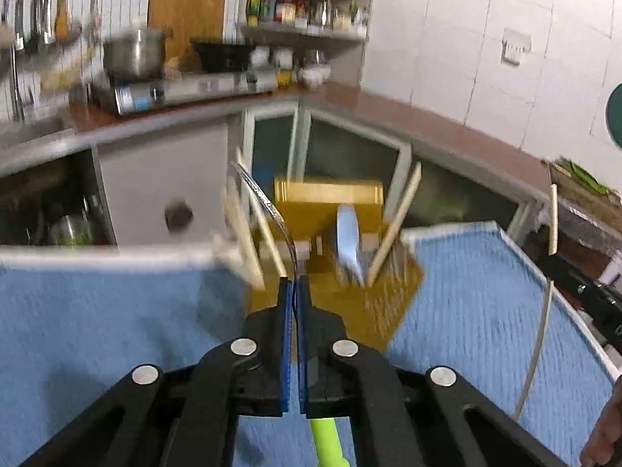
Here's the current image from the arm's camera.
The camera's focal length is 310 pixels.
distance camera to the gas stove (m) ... 0.922
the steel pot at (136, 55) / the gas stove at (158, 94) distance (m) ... 0.185
